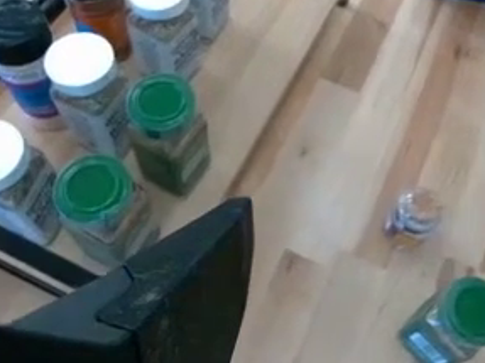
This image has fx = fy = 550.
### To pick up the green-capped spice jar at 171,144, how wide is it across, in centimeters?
5.1 centimeters

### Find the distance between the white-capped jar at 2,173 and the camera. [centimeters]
31.9 centimeters

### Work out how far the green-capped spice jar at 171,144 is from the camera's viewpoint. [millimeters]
366 millimeters

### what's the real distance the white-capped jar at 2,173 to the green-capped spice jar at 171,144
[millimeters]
100 millimeters

